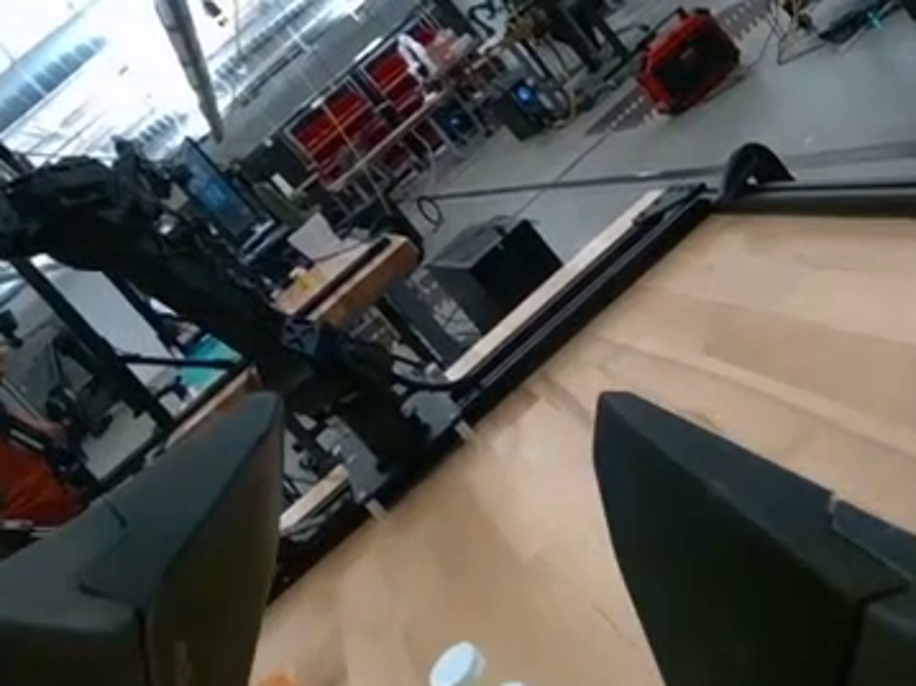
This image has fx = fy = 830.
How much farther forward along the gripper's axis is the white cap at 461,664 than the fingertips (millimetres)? ~196 millimeters
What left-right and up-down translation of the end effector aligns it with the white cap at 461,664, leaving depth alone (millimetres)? 28 millimeters right and 244 millimeters down
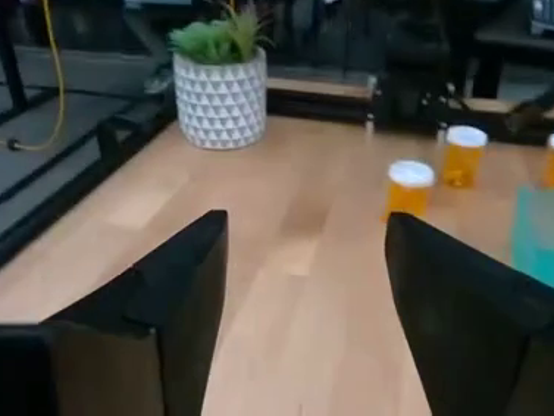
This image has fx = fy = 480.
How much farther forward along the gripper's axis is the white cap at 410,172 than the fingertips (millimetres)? ~375 millimeters
